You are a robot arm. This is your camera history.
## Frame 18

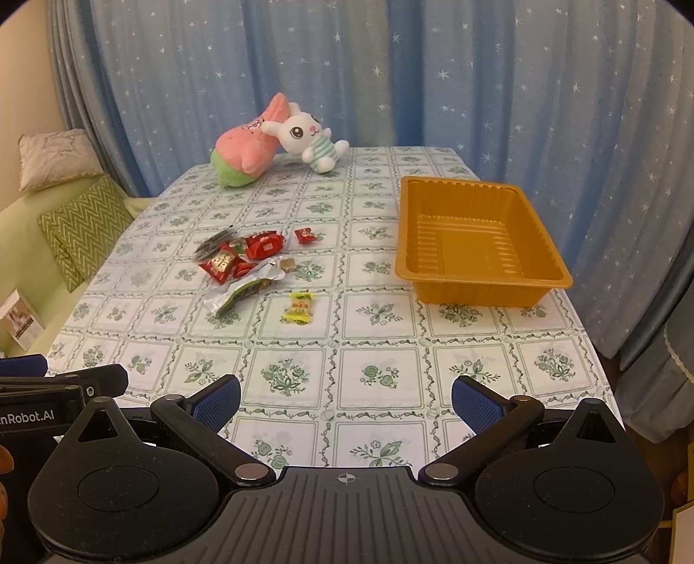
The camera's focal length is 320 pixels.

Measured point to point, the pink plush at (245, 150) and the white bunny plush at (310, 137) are 15 centimetres apart.
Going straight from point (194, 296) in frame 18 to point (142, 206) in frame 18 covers 109 centimetres.
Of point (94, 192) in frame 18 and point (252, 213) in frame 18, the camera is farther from point (94, 192) in frame 18.
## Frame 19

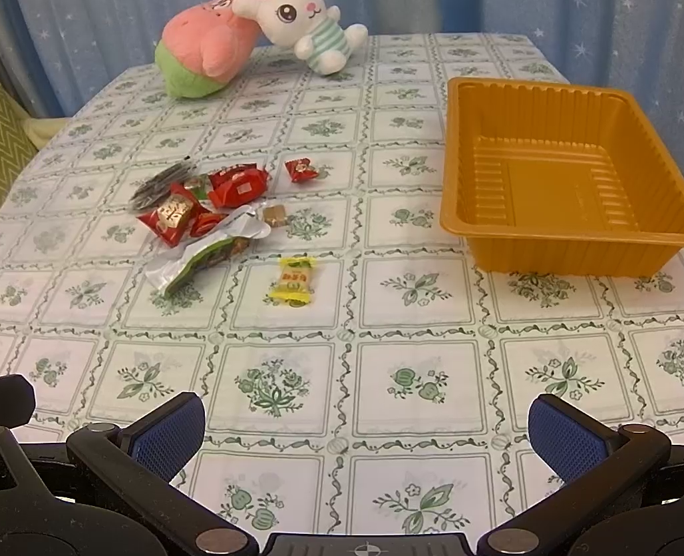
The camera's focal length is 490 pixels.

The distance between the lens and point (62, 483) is 8 centimetres.
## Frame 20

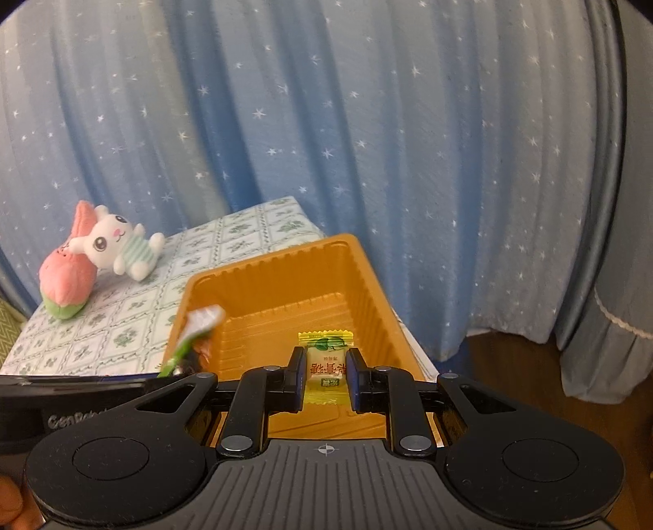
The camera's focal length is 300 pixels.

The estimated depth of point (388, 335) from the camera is 23 centimetres.
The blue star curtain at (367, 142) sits 69 centimetres from the camera.
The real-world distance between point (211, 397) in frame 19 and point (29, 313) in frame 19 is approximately 23 centimetres.
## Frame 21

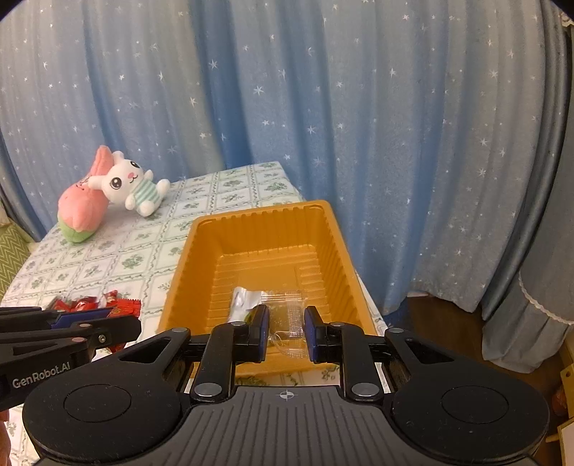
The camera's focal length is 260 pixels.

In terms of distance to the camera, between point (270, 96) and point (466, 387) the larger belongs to point (270, 96).
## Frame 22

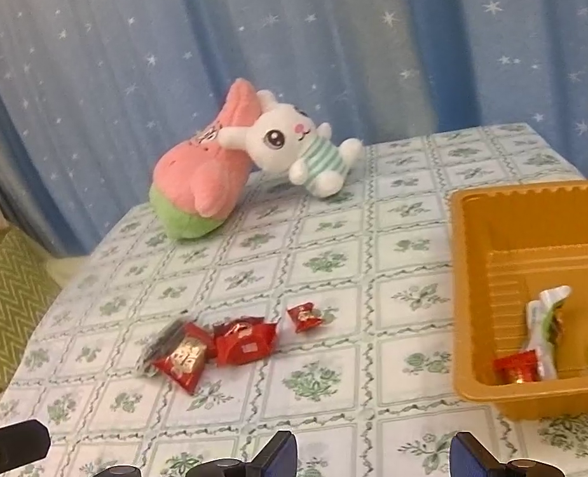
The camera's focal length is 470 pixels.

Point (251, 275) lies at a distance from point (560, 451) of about 39 centimetres.
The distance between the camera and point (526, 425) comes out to 28 centimetres.
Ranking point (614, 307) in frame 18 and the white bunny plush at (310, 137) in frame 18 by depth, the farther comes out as point (614, 307) in frame 18.
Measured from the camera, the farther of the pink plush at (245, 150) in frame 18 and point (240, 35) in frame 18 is point (240, 35) in frame 18.
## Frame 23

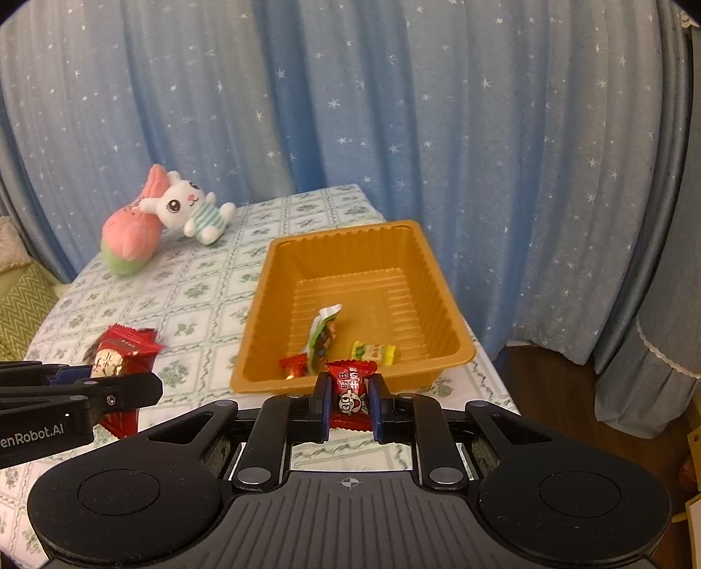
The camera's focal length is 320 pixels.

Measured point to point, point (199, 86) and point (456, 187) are 76 centimetres apart.
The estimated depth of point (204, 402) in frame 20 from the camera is 7 centimetres.
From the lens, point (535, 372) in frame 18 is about 31 centimetres away.
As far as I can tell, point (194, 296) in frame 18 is 44 centimetres from the camera.
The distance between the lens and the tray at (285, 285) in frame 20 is 37 centimetres.
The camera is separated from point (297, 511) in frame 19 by 27 centimetres.
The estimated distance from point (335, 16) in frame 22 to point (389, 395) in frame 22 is 74 centimetres.
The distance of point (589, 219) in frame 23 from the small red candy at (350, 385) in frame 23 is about 107 centimetres.
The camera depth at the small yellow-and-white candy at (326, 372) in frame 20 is 13 centimetres.
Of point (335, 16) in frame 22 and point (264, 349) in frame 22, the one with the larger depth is point (335, 16) in frame 22.
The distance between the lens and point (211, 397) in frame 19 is 33 centimetres.
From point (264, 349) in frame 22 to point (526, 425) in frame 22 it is 24 centimetres.
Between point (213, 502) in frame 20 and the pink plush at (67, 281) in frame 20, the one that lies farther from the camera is the pink plush at (67, 281) in frame 20.
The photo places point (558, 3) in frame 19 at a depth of 76 centimetres.
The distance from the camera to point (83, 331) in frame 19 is 39 centimetres.
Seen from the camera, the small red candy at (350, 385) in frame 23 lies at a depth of 13 centimetres.
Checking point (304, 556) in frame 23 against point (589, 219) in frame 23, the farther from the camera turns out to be point (589, 219) in frame 23.
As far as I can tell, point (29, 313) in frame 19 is 41 centimetres from the camera.
